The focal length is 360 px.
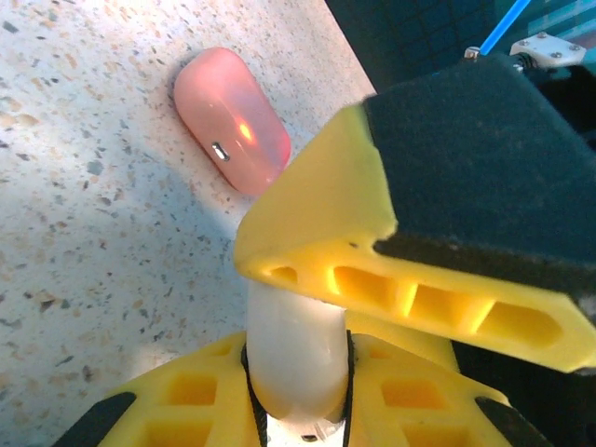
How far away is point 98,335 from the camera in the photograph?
0.293 feet

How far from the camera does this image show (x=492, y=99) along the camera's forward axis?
63 millimetres

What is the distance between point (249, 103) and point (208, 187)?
3.8 cm

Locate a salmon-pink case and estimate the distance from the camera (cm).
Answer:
[230,121], 13.5 cm

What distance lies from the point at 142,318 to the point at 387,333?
3.09 inches

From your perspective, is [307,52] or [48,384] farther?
[307,52]

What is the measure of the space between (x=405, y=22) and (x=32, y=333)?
510 millimetres

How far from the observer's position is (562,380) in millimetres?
93

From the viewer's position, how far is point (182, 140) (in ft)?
0.45

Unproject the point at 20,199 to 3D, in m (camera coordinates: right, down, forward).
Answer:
(-0.064, -0.005, 0.083)

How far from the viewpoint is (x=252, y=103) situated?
14.8cm

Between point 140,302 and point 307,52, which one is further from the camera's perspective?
point 307,52

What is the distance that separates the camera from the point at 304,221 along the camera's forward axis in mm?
61

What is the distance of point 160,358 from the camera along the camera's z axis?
103 mm

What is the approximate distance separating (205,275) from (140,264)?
0.03 meters

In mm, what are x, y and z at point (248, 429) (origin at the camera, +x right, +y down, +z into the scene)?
(-8, 34, 59)

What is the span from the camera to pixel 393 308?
0.200 feet

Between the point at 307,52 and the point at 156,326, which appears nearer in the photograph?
the point at 156,326
